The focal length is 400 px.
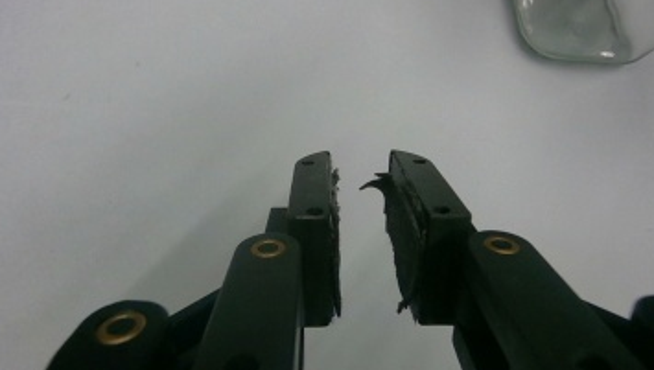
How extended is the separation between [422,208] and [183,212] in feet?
0.325

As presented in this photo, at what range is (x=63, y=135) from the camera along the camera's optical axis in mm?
152

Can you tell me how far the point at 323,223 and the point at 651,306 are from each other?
57 millimetres

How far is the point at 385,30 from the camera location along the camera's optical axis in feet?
0.628

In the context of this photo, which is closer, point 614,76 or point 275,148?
point 275,148

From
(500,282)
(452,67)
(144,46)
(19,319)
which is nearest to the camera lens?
(500,282)

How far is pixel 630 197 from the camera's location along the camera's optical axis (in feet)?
0.606

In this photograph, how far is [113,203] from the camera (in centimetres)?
14.7

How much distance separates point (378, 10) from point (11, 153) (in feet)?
0.543

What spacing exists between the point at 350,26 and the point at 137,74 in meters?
0.097

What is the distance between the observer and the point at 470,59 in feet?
0.637

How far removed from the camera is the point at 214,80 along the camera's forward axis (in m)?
0.169

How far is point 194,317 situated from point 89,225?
9.9 centimetres

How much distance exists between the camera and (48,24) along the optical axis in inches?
6.51

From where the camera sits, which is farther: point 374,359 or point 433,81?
point 433,81

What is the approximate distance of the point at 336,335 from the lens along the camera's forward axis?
0.477 feet

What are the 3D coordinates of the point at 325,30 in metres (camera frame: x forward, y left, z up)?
(0.186, 0.001, 0.072)

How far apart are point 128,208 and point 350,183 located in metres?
0.086

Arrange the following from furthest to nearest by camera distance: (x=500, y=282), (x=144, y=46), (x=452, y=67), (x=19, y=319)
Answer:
(x=452, y=67) → (x=144, y=46) → (x=19, y=319) → (x=500, y=282)

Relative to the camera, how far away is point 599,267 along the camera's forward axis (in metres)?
0.171

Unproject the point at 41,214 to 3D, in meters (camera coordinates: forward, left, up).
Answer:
(0.142, 0.102, -0.011)

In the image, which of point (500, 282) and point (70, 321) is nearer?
point (500, 282)

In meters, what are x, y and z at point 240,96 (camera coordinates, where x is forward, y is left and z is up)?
(0.169, 0.036, 0.037)
